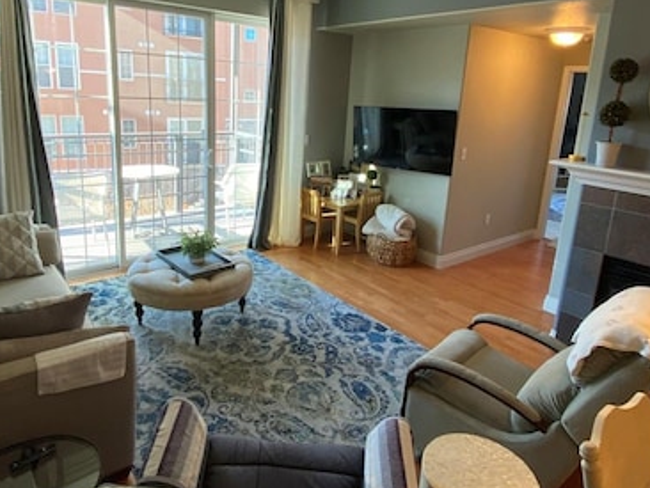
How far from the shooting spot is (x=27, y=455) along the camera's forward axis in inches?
61.1

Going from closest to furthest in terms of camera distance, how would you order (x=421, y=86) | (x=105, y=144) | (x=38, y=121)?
(x=38, y=121)
(x=105, y=144)
(x=421, y=86)

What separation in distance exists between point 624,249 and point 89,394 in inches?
120

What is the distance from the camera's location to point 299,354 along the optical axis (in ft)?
9.79

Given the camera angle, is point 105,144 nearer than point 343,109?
Yes

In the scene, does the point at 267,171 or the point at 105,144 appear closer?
the point at 105,144

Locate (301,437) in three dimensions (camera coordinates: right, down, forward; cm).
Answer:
(-13, 92, 233)

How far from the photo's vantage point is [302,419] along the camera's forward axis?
245 cm

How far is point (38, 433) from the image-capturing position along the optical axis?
1.66 metres

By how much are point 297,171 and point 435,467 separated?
3.55 meters

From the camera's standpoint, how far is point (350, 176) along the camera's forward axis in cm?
494

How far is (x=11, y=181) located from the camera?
3.14 m

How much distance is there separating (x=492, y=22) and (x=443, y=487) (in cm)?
370

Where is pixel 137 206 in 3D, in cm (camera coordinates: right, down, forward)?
(-176, -37, 410)

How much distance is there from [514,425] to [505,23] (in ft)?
11.2

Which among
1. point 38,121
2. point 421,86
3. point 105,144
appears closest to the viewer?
point 38,121

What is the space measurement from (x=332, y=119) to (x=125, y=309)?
2.94 metres

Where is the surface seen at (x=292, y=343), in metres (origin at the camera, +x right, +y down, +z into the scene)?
(-0.23, 0.63, 3.09)

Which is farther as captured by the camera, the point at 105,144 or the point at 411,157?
the point at 411,157

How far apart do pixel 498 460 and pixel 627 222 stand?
2.10 meters

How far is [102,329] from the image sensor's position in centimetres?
179

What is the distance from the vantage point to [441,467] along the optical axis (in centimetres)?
146

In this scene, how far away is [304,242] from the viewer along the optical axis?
5.06 m
